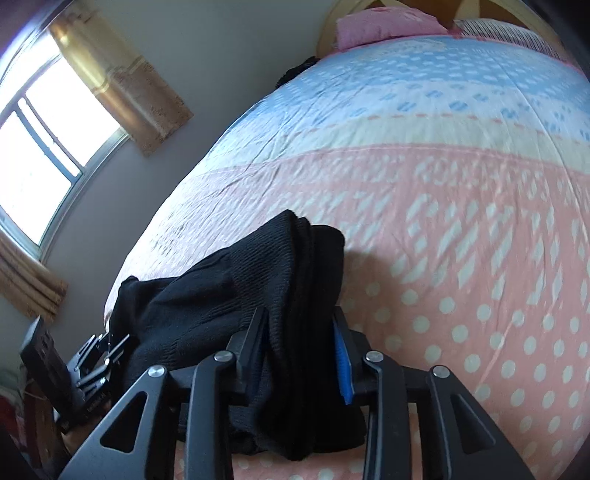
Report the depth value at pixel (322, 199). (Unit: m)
about 0.208 m
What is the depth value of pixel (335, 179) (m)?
about 0.215 m
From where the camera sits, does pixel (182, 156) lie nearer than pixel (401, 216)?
no
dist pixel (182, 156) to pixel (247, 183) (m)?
about 1.181 m
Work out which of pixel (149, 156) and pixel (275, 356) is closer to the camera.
pixel (275, 356)
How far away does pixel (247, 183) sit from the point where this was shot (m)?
about 0.307 m
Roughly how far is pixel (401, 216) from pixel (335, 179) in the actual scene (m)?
about 0.085 m
